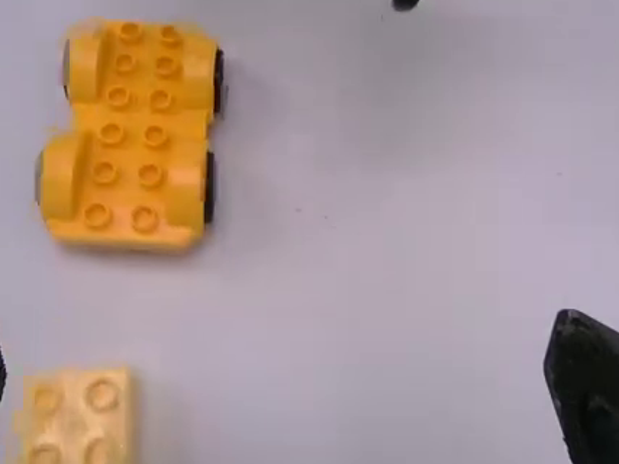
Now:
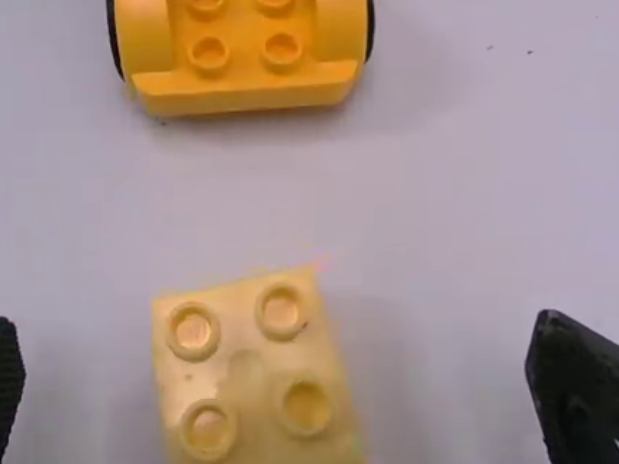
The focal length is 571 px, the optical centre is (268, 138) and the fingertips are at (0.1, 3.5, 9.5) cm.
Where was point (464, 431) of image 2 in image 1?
out of view
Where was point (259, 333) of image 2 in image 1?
[84, 405]
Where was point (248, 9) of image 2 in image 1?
[132, 182]
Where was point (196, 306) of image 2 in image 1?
[49, 384]
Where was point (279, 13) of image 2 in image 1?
[151, 188]
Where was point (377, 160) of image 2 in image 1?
[208, 292]
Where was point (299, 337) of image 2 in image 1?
[109, 411]
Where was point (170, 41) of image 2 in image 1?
[71, 202]
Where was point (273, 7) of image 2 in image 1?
[145, 184]
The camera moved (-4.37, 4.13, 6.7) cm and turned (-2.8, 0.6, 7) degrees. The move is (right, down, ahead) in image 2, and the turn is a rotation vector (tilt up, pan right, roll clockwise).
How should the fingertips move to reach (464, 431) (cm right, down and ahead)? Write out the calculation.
Same point in image 1: out of view, so can't triangulate
Depth ≈ 11.2 cm
Right of the camera = (x - centre x) × depth / focal length = (464 - 268) × 11.2 / 571 = 3.8 cm
Down from the camera = (y - centre y) × depth / focal length = (431 - 138) × 11.2 / 571 = 5.7 cm
From the fingertips = (right, down, depth) - fingertips = (3.8, 5.7, 11.2) - (0.1, 3.5, 9.5) = (3.7, 2.2, 1.7) cm
Would closing now pinch that exact spot? no
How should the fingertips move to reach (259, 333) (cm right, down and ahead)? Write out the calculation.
Same point in image 1: (84, 405)
Lens distortion: small
Corrected for the turn = (84, 405) rotated by (2.8, -0.6, -7) degrees = (113, 393)
Parallax in x = 113 - 259 = -146 px
Pixels from centre = 113 - 268 = -155 px
Depth = (focal length × move right - pixels from centre × move ahead) / parallax = (571 × (-4.37) - (-155) × 6.7) / (-146) = (-2495.27 - (-1038.5)) / (-146) = -1456.77 / (-146) = 10.0 cm
Right of the camera = (x - centre x) × depth / focal length = (259 - 268) × 10.0 / 571 = -0.2 cm
Down from the camera = (y - centre y) × depth / focal length = (333 - 138) × 10.0 / 571 = 3.4 cm
From the fingertips = (right, down, depth) - fingertips = (-0.2, 3.4, 10.0) - (0.1, 3.5, 9.5) = (-0.3, -0.1, 0.5) cm
Would closing now pinch that exact spot? yes
